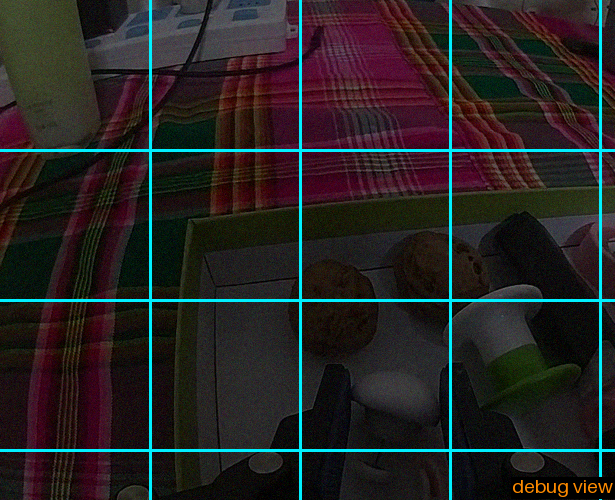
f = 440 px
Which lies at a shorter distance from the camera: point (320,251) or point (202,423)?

point (202,423)

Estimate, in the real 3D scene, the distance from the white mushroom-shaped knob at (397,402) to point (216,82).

23.4 cm

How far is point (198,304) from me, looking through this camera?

13.4 cm

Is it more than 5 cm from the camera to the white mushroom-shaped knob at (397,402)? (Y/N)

Y

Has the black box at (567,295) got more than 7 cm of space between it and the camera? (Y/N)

Y

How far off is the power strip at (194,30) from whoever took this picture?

27.6 cm

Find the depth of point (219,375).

13.9 cm

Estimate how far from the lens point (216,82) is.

26.7 cm

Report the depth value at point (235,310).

15.4 cm

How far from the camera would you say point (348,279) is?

13.3 cm

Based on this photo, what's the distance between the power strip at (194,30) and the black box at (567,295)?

28.1 cm

